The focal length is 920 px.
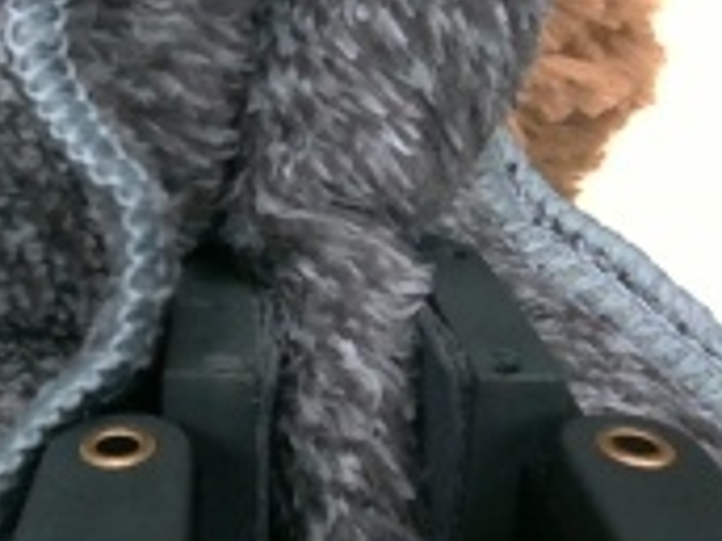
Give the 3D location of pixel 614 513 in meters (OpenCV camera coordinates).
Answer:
(0.017, 0.016, 0.065)

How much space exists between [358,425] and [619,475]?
2.3 cm

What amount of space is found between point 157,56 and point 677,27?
24.1cm

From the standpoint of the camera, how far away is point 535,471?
76 mm

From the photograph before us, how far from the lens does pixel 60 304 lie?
86 millimetres

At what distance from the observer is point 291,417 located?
0.272 feet

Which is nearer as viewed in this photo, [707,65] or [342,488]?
[342,488]

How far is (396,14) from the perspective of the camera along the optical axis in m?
0.09

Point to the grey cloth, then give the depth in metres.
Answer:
(199,56), 0.083 metres

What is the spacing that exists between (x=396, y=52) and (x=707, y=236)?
18.6cm

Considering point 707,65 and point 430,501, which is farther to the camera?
point 707,65

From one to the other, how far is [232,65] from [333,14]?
10 mm

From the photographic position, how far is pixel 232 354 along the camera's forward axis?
0.08 metres

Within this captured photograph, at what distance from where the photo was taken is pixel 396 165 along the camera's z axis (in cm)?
8.8

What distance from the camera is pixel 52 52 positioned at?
0.08 meters

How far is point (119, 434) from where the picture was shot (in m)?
0.07

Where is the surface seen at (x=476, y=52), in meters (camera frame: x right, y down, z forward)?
(0.010, -0.020, 0.086)

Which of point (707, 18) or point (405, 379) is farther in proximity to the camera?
point (707, 18)
